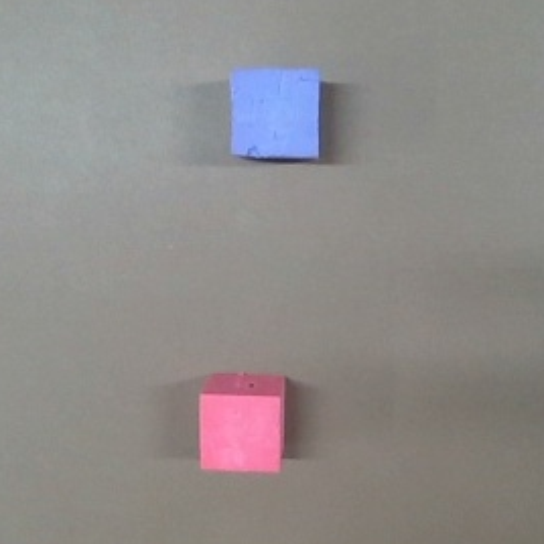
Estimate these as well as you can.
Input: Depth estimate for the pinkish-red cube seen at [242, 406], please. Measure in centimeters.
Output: 57.5 centimeters.
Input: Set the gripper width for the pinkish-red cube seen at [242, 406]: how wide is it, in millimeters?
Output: 61 millimeters or so.
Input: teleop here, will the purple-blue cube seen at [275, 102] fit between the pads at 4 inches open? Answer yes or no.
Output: Yes
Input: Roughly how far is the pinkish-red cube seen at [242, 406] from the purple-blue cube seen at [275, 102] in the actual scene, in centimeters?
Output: 21.7 centimeters or so.
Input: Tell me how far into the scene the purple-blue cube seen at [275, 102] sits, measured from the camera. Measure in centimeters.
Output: 53.6 centimeters, roughly.
